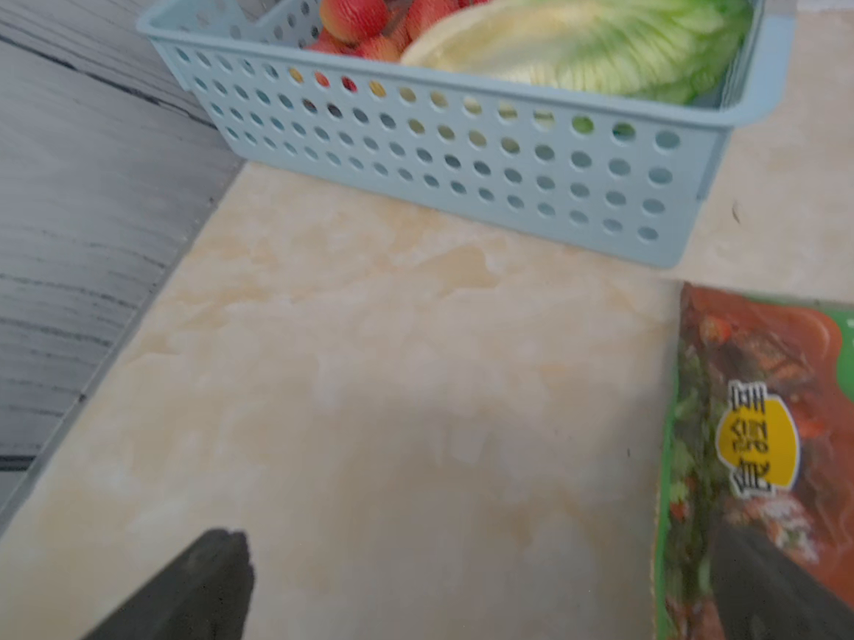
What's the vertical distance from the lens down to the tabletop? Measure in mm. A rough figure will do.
~184 mm
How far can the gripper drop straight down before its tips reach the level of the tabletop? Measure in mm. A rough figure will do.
~79 mm
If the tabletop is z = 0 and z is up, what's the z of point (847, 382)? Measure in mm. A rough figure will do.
~38 mm
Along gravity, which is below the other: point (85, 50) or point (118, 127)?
Point (118, 127)
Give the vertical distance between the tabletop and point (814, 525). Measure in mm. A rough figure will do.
~35 mm
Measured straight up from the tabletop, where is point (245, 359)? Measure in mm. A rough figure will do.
~0 mm
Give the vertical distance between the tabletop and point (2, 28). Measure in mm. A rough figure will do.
~93 mm
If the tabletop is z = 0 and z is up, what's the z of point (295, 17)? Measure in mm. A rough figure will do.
~52 mm
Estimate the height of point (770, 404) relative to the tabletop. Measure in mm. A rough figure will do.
~35 mm
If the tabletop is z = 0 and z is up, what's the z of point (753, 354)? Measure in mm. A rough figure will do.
~33 mm
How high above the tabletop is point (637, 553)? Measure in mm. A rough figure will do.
~0 mm
